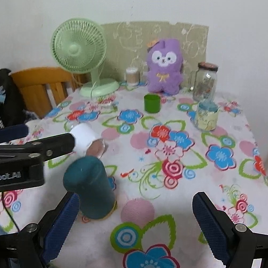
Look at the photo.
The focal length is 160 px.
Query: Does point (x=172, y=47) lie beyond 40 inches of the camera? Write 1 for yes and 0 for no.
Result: 0
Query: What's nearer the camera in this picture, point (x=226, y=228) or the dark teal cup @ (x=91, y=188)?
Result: point (x=226, y=228)
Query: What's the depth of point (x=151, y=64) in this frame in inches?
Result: around 23.5 inches
